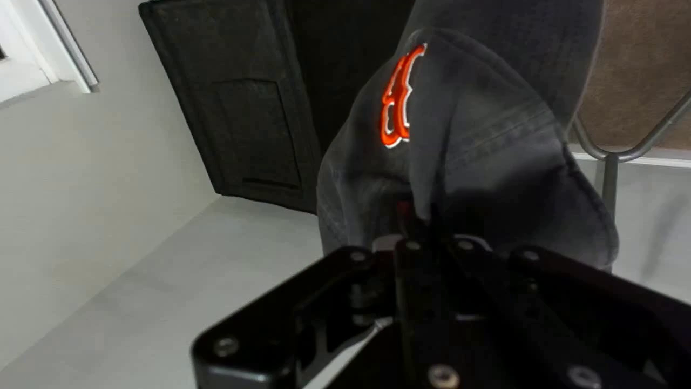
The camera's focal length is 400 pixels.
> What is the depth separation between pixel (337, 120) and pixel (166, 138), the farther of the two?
0.320m.
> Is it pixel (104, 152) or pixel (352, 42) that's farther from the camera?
Pixel (104, 152).
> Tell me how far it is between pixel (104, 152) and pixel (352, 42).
0.807m.
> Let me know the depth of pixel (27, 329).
1.098m.
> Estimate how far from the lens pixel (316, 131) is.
0.969m.
